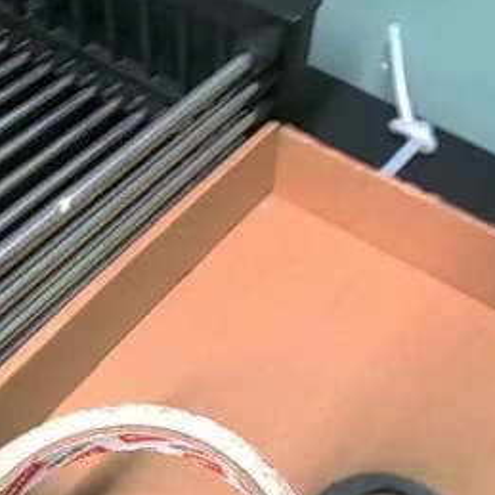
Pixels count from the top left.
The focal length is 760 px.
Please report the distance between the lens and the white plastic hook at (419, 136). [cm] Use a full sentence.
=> As far as I can tell, the white plastic hook at (419, 136) is 38.9 cm from the camera.
